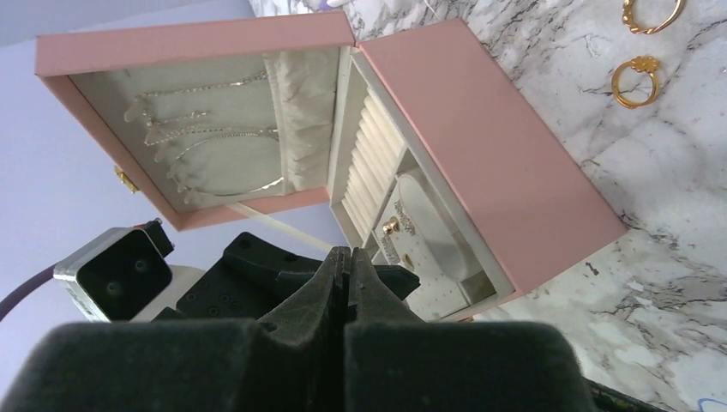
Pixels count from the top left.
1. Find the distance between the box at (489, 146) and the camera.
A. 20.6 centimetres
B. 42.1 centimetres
A
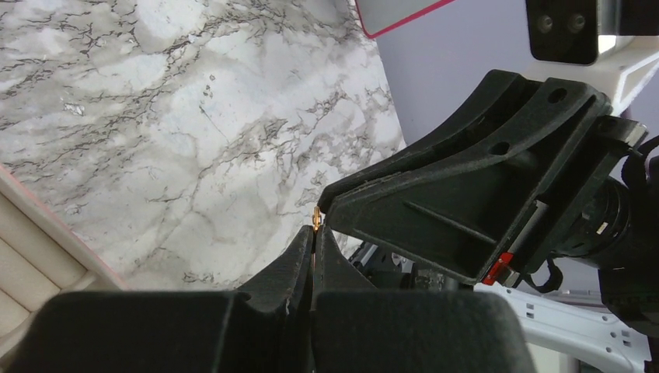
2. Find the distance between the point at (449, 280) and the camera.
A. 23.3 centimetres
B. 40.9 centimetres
B
